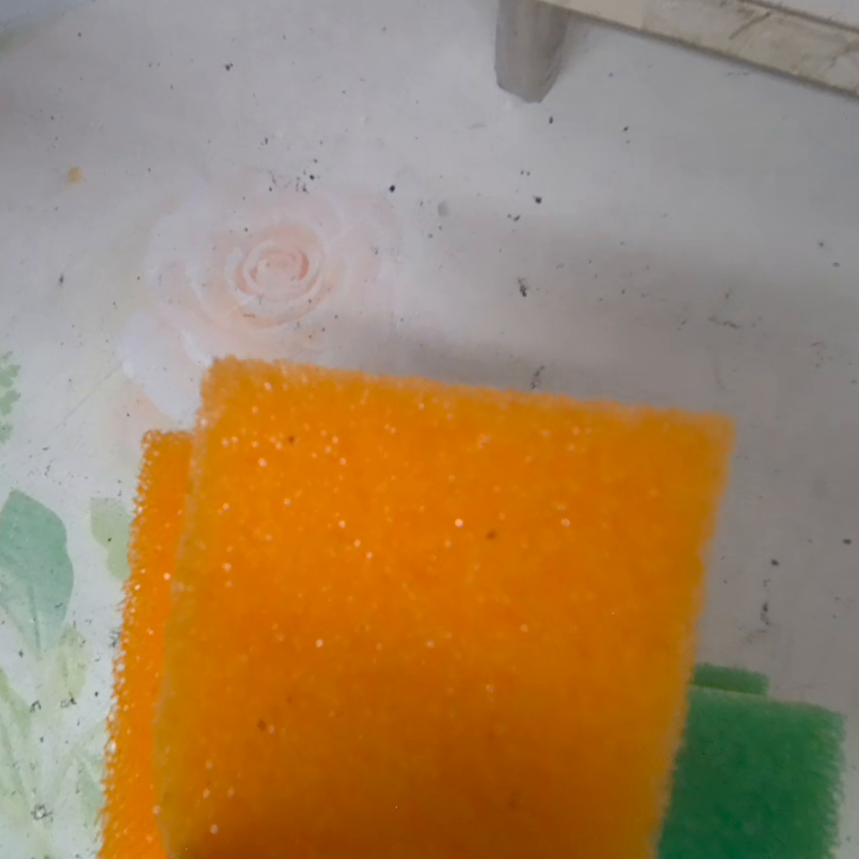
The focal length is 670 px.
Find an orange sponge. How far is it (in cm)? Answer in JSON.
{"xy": [438, 578], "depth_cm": 8.3}
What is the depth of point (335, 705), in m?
0.08
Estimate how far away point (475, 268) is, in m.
0.23
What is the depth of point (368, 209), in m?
0.24
